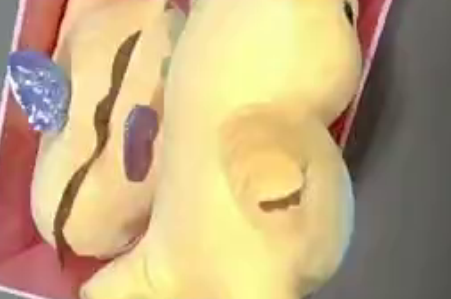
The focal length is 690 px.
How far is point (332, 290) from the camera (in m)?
0.62
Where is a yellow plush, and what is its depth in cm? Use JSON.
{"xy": [252, 214], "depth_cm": 38.0}
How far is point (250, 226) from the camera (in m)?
0.39
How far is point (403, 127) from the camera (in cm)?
57.9
